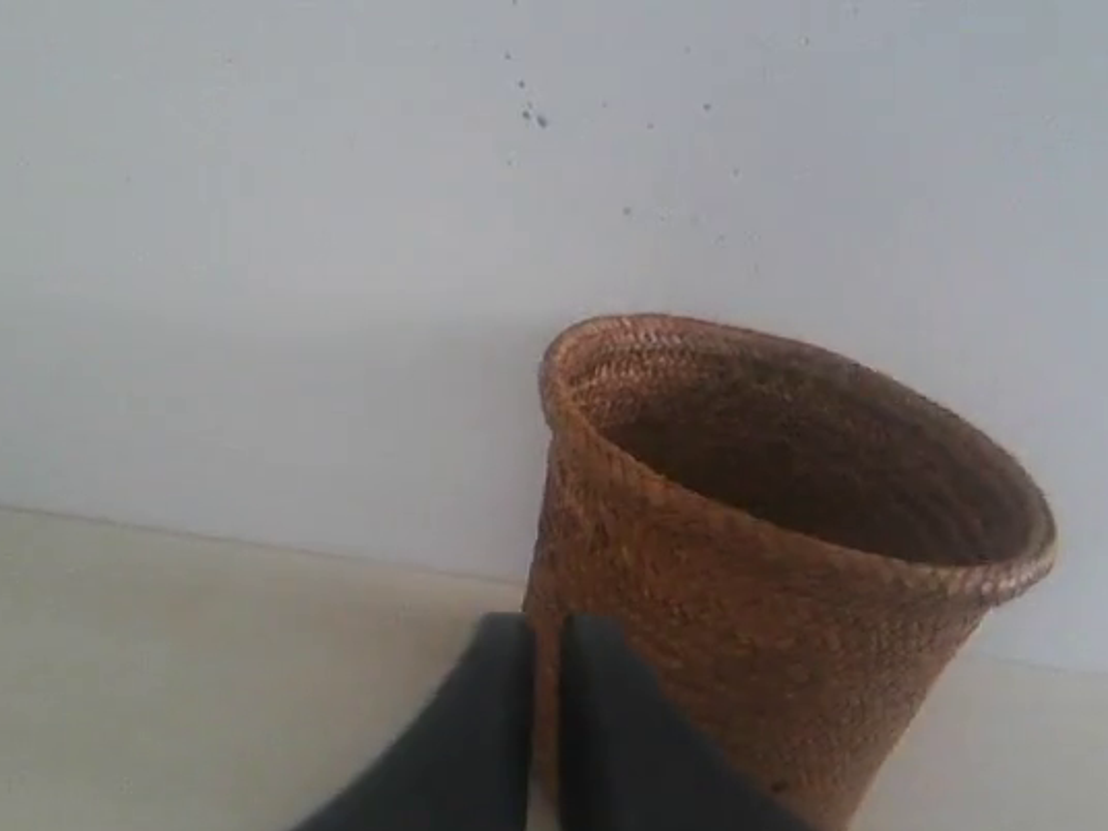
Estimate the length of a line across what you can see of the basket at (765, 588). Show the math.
Physical size ≈ 21.3 cm
Edge pixels: (539, 543), (987, 610)
Size in the image = √((987 − 539)² + (610 − 543)²) = 453 px
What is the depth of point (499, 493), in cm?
68.4
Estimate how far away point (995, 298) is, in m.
0.64
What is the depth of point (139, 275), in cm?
59.3
